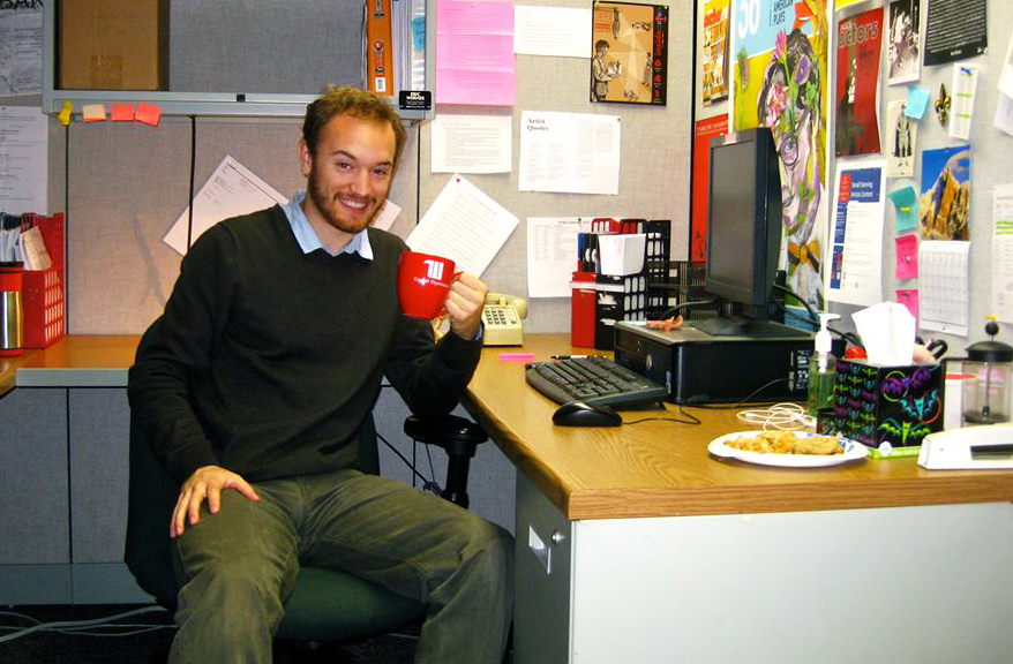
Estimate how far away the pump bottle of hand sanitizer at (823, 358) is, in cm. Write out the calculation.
Opposite edges: (824, 312), (816, 416)
Physical size ~ 15.6 cm
Size in the image = sqrt((824 - 816)**2 + (416 - 312)**2) = 104 px
Focal length ~ 1070 px
Distance = focal length * physical size / size in the image = 1070 * 15.6 / 104 = 160.5 cm
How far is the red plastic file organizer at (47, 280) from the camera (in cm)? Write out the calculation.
Opposite edges: (44, 215), (43, 348)
Physical size ~ 30.4 cm
Size in the image = sqrt((44 - 43)**2 + (348 - 215)**2) = 133 px
Distance = focal length * physical size / size in the image = 1070 * 30.4 / 133 = 244.6 cm
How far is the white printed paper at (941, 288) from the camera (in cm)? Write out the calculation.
Opposite edges: (944, 240), (943, 334)
Physical size ~ 14.7 cm
Size in the image = sqrt((944 - 943)**2 + (334 - 240)**2) = 94 px
Distance = focal length * physical size / size in the image = 1070 * 14.7 / 94 = 167.3 cm
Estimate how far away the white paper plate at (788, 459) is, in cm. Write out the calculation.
Opposite edges: (708, 444), (866, 457)
Physical size ~ 19.6 cm
Size in the image = sqrt((866 - 708)**2 + (457 - 444)**2) = 159 px
Distance = focal length * physical size / size in the image = 1070 * 19.6 / 159 = 131.9 cm
